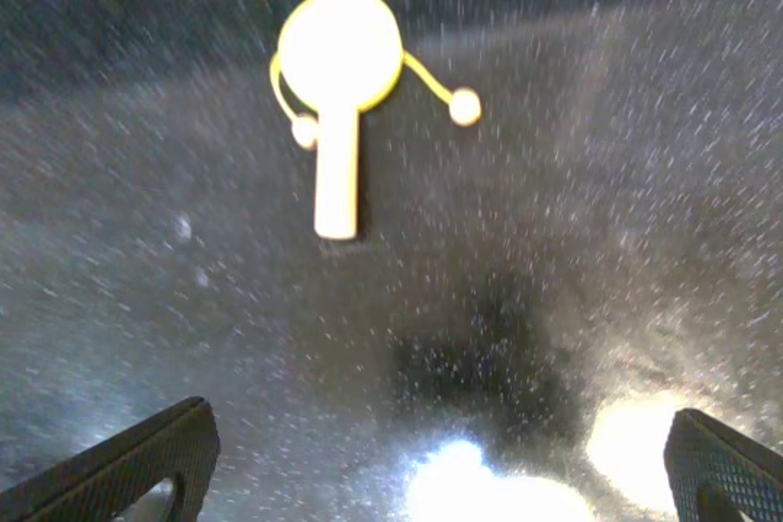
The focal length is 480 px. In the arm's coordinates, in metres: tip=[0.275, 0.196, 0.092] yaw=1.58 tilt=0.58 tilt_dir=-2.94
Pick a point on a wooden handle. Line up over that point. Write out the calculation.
Wooden handle: pixel (338, 118)
Spot straight below the gripper: (470, 360)
Error right in the image ≈ -0.052 m
Error up in the image ≈ 0.091 m
Image right, in the arm's axes = (cos(yaw), sin(yaw)) = (cos(1.58), sin(1.58)) = (-0.009, 1.000)
Image up, in the arm's axes = (-sin(yaw), cos(yaw)) = (-1.000, -0.009)
Move = error right × image right + error up × image up = -0.052 × (-0.009, 1.000) + 0.091 × (-1.000, -0.009) = (-0.091, -0.053) m
Goal = tip + move = (0.275, 0.196) + (-0.091, -0.053) = (0.184, 0.143) m
Length of the move = √((-0.091)² + (-0.053)²) = 0.105 m
Lined up already (within 0.02 m)? 0.105 ≥ 0.02, so no
